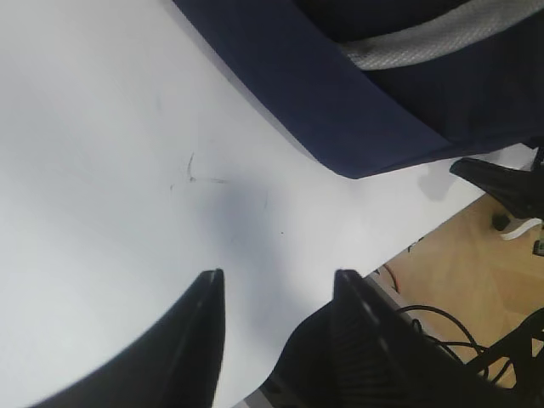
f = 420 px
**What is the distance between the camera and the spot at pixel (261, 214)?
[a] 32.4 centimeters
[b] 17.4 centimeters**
[a]

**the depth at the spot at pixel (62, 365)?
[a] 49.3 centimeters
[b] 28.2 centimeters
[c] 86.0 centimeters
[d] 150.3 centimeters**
[b]

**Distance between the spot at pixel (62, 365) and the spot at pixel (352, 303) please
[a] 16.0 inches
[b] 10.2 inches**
[b]

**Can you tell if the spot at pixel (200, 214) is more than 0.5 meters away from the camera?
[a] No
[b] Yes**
[a]

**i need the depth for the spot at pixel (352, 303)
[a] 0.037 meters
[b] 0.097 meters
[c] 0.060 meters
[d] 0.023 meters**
[b]

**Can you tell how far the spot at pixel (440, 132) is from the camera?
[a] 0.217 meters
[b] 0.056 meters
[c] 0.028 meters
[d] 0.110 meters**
[a]

